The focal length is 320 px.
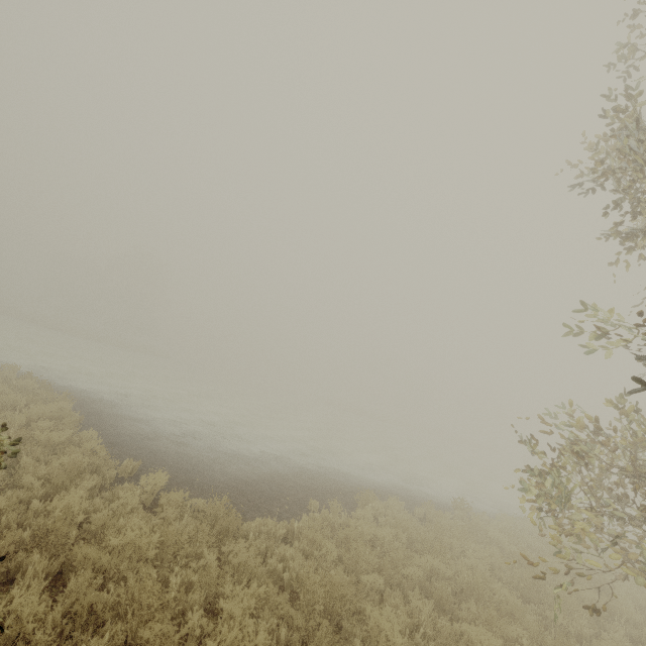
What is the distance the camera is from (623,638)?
23.0 feet

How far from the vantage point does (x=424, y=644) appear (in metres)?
5.37

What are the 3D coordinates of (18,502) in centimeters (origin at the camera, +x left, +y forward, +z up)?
(533, 566, -314)

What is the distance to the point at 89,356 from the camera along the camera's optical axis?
95.8ft

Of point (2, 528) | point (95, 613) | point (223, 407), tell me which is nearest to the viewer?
point (95, 613)

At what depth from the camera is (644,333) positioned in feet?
11.1

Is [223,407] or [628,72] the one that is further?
[223,407]

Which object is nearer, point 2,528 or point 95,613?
point 95,613

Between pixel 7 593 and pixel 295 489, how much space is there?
7728mm

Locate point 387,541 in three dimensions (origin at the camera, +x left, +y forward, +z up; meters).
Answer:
(-1.52, 7.64, -5.17)

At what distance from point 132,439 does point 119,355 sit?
31.2 m

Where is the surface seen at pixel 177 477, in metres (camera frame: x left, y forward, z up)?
(4.05, 8.96, -4.30)

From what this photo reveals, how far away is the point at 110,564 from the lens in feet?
15.0

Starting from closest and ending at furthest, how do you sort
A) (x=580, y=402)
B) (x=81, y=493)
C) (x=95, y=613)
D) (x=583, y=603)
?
1. (x=95, y=613)
2. (x=81, y=493)
3. (x=583, y=603)
4. (x=580, y=402)

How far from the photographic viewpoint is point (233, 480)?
996cm

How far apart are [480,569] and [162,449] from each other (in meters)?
9.88

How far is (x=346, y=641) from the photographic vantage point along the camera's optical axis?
4941 mm

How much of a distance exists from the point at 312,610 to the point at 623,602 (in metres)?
8.74

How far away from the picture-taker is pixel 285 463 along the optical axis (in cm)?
1350

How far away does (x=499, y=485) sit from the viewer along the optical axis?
2605 centimetres

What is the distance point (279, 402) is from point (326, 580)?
34.8m

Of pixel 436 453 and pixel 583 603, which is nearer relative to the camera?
pixel 583 603
